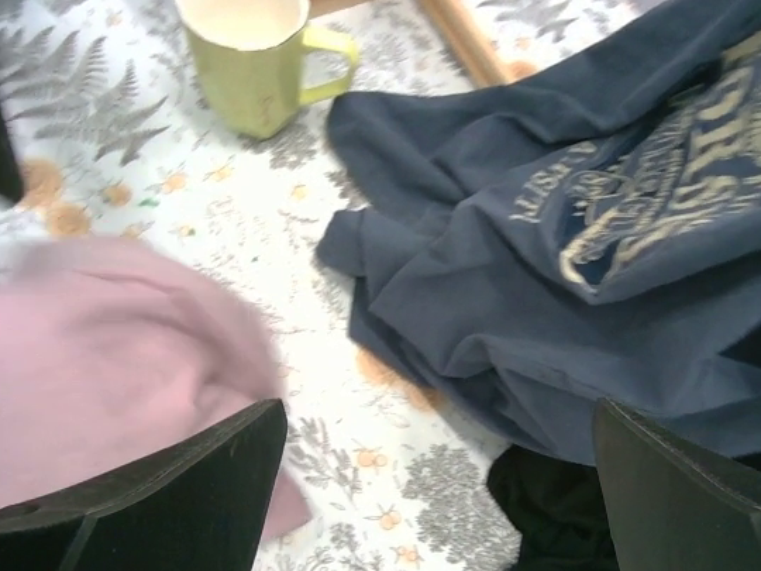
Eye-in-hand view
[request] So in this frame, is the pink fabric at (x=123, y=353) off to the right or the left of the gripper? Answer in JSON.
[reply] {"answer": "left"}
[request] Would moving right or moving left take the gripper toward the cream mug? Answer in JSON.
[reply] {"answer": "left"}
[request] In the image, should the pink fabric at (x=123, y=353) move up or down to reach the cream mug? Answer in JSON.
[reply] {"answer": "up"}
